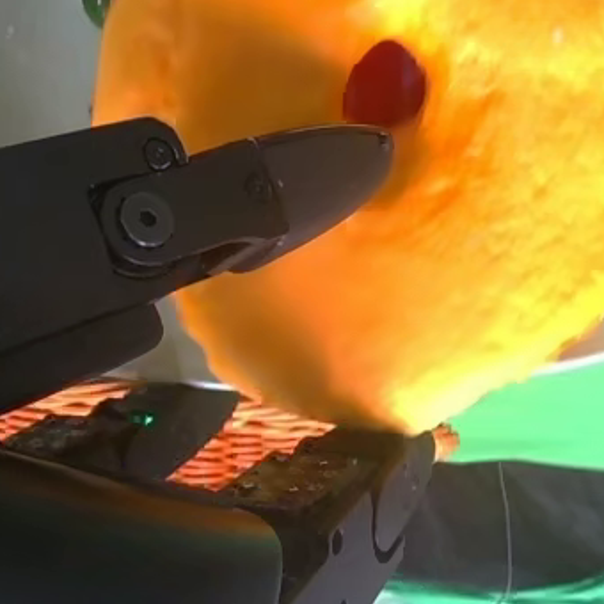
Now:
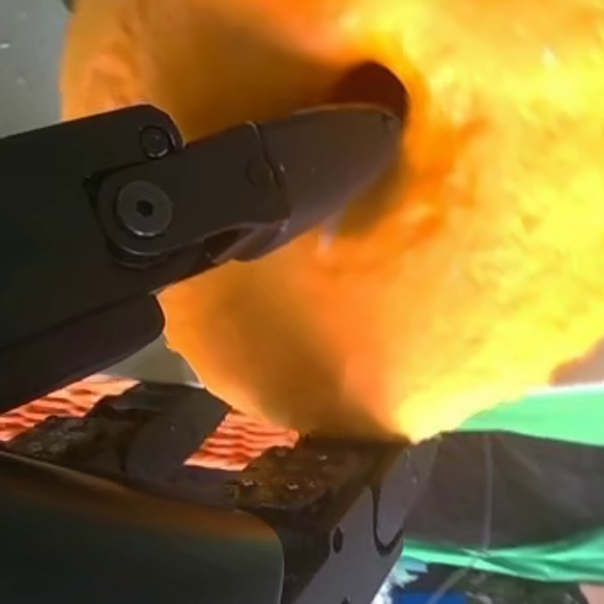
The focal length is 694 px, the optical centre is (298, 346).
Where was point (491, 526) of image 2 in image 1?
[512, 568]
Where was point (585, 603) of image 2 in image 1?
out of view
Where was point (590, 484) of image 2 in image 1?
out of view
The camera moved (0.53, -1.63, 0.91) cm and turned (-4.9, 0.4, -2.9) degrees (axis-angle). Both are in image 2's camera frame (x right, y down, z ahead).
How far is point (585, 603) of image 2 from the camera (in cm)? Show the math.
In image 1: out of view, so can't triangulate
Estimated depth ≈ 453.8 cm
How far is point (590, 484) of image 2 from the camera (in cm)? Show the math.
In image 1: out of view, so can't triangulate
Estimated depth ≈ 108.6 cm
